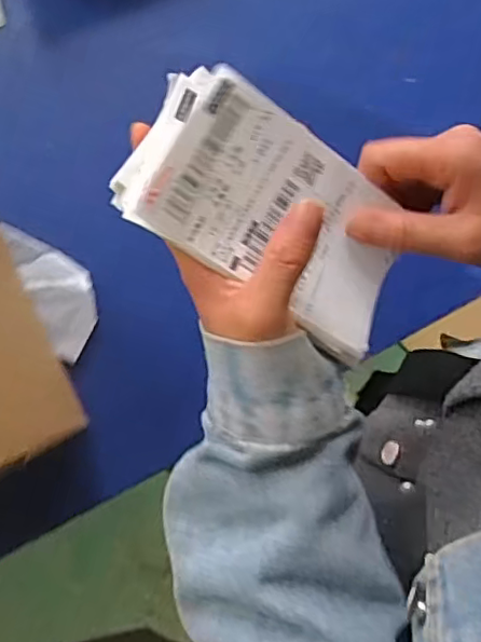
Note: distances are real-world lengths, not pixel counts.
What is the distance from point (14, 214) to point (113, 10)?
0.220 m

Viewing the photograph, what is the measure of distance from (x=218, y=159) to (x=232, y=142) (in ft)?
0.033

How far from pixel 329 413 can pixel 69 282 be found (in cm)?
30.9

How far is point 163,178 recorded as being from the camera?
25.4cm

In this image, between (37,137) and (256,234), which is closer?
(256,234)

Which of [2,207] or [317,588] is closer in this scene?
[317,588]

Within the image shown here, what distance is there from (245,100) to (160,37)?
0.343m

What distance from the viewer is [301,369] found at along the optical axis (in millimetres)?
276

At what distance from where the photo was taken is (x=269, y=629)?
28.3 centimetres

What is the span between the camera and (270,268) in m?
0.258

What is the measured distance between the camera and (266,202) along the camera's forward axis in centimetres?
28.2

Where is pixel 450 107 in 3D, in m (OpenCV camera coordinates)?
(0.199, -0.205, 0.578)

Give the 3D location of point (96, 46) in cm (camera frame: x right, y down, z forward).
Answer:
(-13.8, -26.3, 54.3)

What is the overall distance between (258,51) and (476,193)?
1.157ft

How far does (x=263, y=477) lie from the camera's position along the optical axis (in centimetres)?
28.3

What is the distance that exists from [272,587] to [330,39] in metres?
0.481

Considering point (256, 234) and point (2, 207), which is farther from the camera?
point (2, 207)

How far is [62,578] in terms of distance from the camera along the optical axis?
116.0 cm

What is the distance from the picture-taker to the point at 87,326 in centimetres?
51.3

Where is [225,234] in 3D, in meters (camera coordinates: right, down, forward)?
(-0.007, -0.040, 0.274)

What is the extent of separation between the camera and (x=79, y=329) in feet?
1.672
